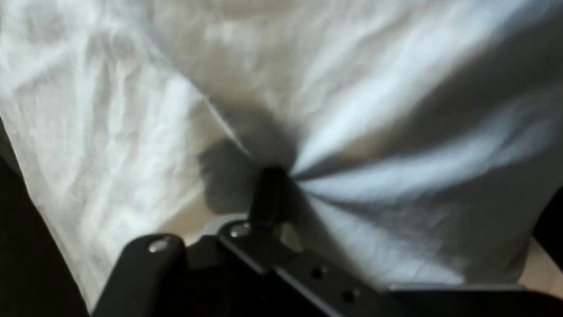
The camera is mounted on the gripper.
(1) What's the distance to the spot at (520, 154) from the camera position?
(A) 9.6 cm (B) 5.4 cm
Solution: (A)
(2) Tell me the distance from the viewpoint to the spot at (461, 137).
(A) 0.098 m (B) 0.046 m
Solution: (A)
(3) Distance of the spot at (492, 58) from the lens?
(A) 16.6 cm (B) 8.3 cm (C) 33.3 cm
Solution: (B)
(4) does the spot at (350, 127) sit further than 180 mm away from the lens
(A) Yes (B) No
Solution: (B)
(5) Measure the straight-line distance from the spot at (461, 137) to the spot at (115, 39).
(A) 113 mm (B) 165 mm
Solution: (A)
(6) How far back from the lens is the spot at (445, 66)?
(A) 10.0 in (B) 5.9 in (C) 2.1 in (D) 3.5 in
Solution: (D)
